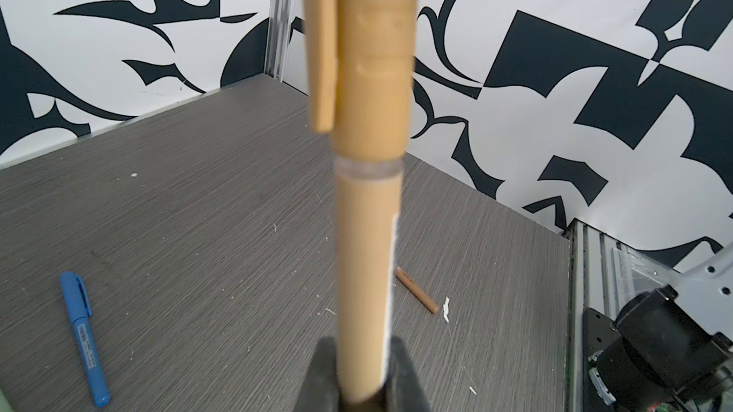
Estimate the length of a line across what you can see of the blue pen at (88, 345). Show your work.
Physical span ≈ 13.4 cm
Endpoints: (68, 271), (105, 404)
Apparent span = √((105 − 68)² + (404 − 271)²) = 138 px
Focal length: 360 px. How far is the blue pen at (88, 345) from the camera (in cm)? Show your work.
Depth = focal length × physical span ÷ apparent span = 360 × 13.4 ÷ 138 = 35.0 cm
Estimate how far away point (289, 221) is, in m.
0.51
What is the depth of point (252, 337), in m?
0.37
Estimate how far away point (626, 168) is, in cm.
61.5
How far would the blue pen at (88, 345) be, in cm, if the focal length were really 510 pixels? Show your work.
Depth = focal length × physical span ÷ apparent span = 510 × 13.4 ÷ 138 = 49.5 cm
